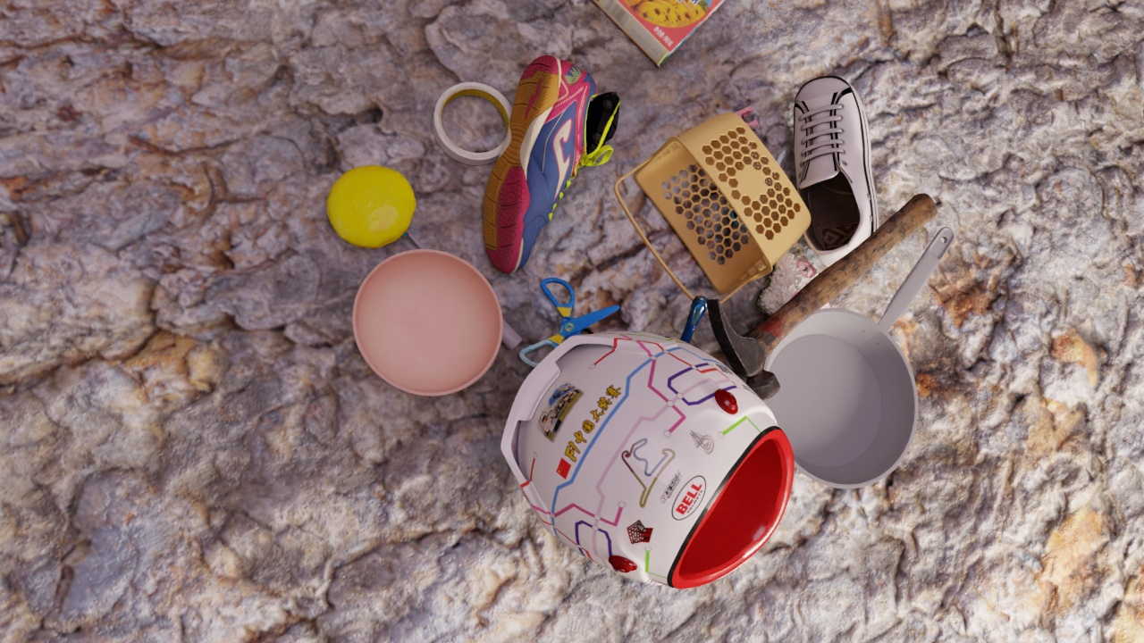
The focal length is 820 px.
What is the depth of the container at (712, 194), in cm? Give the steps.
Endpoints: (666, 141), (766, 275)
True size ≈ 19.0 cm
Size in the image = √((766 − 666)² + (275 − 141)²) = 167 px
Distance from the camera = focal length × true size ÷ size in the image = 820 × 19.0 ÷ 167 = 93.3 cm
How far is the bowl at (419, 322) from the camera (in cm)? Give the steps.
Endpoints: (351, 322), (503, 322)
True size ≈ 15.8 cm
Size in the image = 503 − 351 = 152 px
Distance from the camera = focal length × true size ÷ size in the image = 820 × 15.8 ÷ 152 = 85.2 cm
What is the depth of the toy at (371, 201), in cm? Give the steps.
Endpoints: (326, 206), (416, 206)
True size ≈ 9.6 cm
Size in the image = 416 − 326 = 90 px
Distance from the camera = focal length × true size ÷ size in the image = 820 × 9.6 ÷ 90 = 87.5 cm
